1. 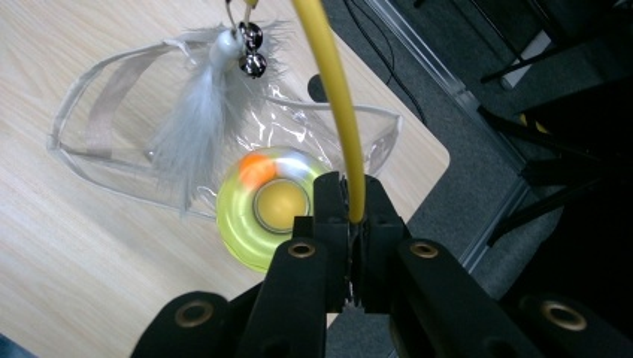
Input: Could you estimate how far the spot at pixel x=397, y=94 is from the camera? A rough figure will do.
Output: 130cm
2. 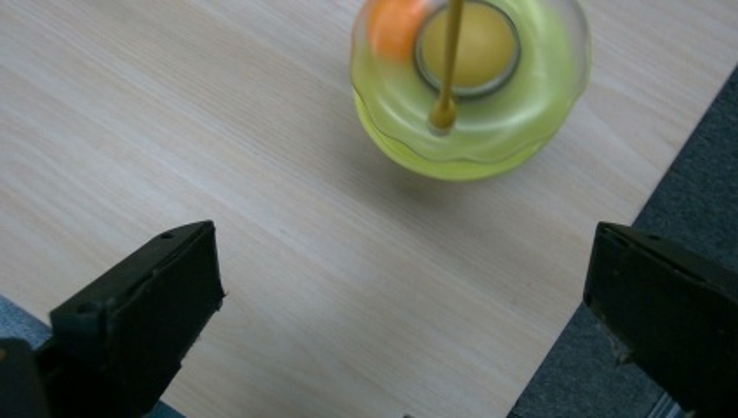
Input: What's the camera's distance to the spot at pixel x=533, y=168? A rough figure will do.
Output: 19cm
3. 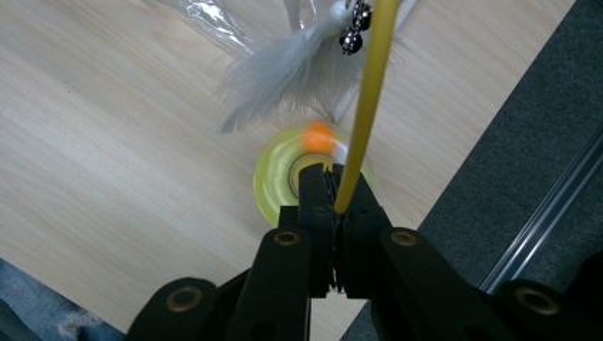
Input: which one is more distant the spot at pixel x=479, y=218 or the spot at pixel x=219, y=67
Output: the spot at pixel x=479, y=218
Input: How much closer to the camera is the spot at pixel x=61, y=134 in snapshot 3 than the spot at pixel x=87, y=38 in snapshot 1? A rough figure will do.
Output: 15cm
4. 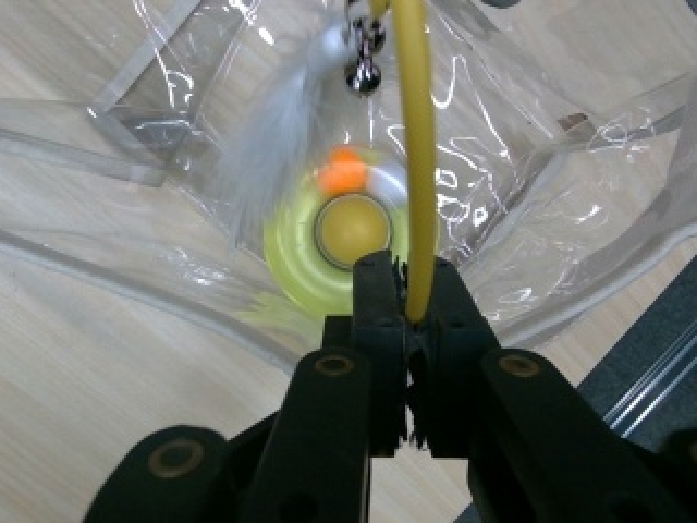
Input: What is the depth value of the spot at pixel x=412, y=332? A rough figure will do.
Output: 9cm
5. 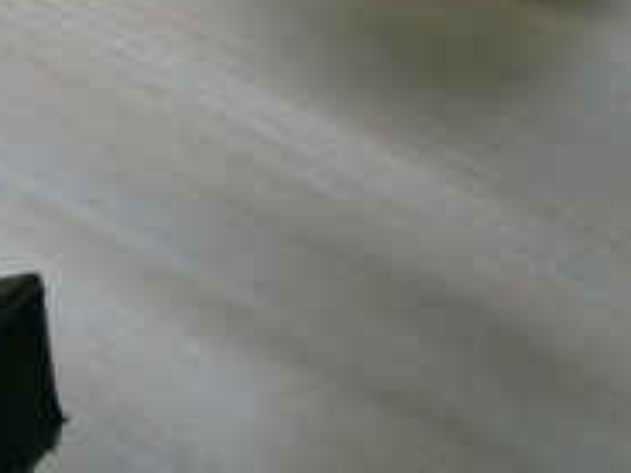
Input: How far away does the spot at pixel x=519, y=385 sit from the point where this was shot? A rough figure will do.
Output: 14cm
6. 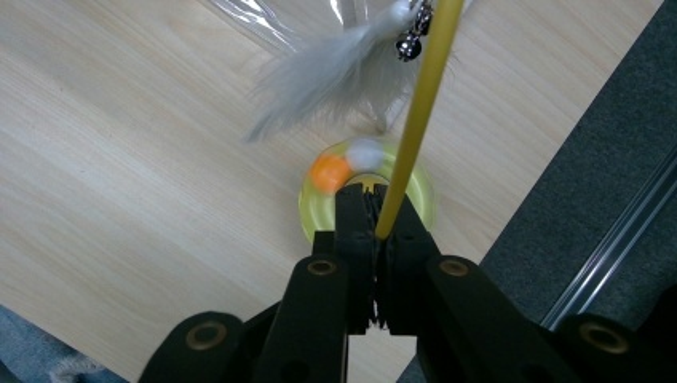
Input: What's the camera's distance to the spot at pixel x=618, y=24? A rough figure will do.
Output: 28cm
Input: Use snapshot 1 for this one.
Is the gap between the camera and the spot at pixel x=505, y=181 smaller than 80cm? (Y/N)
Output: N
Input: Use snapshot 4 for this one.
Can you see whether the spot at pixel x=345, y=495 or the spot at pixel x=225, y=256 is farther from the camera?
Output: the spot at pixel x=225, y=256
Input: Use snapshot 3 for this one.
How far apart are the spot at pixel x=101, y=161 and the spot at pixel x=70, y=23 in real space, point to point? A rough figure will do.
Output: 12cm
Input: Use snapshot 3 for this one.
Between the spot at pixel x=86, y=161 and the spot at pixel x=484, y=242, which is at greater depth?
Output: the spot at pixel x=484, y=242
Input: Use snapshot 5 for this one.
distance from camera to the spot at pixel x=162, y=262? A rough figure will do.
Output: 14cm
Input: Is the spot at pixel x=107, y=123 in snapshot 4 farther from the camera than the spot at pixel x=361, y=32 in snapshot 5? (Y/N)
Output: Y
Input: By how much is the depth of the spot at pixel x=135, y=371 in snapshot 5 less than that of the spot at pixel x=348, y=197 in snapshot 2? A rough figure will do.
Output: 5cm
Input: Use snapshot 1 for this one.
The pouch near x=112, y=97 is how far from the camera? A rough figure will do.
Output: 35cm
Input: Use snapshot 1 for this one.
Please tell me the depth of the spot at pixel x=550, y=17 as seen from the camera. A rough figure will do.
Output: 97cm
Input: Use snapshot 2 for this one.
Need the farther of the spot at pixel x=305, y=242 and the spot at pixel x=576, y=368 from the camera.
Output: the spot at pixel x=576, y=368
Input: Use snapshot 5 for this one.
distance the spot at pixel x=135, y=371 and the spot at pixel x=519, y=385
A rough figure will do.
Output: 7cm
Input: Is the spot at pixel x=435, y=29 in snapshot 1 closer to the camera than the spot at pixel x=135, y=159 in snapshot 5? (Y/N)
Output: N
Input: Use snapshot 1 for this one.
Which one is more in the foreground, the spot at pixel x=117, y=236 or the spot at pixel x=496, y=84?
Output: the spot at pixel x=117, y=236
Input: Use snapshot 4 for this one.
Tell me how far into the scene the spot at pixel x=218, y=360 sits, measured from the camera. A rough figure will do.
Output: 31cm
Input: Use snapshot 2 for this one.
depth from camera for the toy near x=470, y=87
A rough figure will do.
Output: 13cm
